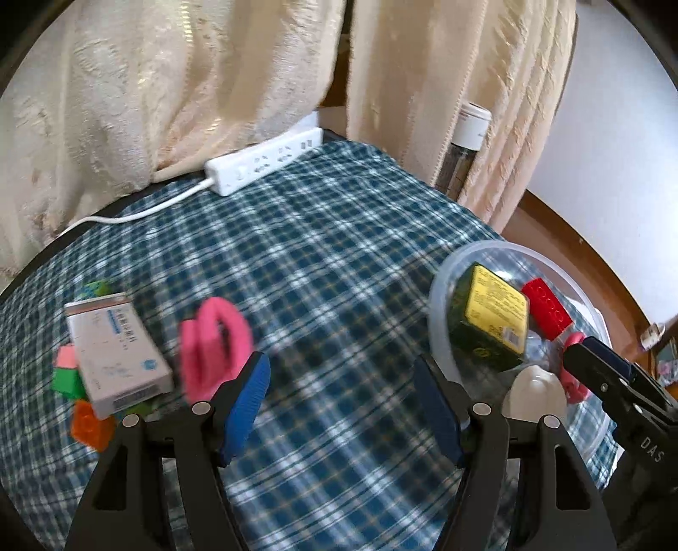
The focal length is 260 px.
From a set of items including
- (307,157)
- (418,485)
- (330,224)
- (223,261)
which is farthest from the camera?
(307,157)

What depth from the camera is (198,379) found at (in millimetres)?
140

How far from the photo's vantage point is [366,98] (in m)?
0.403

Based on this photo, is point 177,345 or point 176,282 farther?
point 176,282

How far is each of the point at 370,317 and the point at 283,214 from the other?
5.91 inches

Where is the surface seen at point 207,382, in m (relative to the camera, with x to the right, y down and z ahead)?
(-0.080, 0.057, 0.135)

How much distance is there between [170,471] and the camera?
11.1 cm

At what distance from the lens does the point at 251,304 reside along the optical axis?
0.198 meters

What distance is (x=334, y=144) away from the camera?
1.187 ft

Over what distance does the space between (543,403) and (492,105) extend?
771 mm

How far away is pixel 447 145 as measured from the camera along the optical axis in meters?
0.423

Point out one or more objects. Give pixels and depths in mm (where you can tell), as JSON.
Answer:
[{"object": "curtains", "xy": [170, 84]}, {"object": "power strip", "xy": [262, 162], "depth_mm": 305}, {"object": "tabletop cloth", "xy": [322, 254], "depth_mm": 236}]

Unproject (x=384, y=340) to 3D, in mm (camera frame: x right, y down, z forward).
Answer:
(33, 39, 188)

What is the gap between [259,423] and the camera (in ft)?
0.474

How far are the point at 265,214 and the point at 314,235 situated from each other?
0.065 meters

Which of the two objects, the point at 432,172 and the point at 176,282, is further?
the point at 432,172

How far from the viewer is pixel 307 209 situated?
0.278m

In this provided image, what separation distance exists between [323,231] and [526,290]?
8.49 inches
